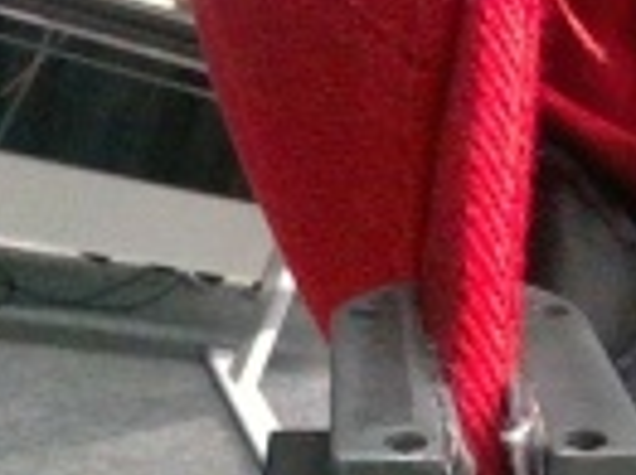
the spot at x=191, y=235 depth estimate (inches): 81
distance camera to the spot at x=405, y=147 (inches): 5
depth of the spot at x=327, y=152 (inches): 5
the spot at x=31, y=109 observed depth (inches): 77
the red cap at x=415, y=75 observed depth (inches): 4
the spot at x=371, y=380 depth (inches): 4
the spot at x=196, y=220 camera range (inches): 81
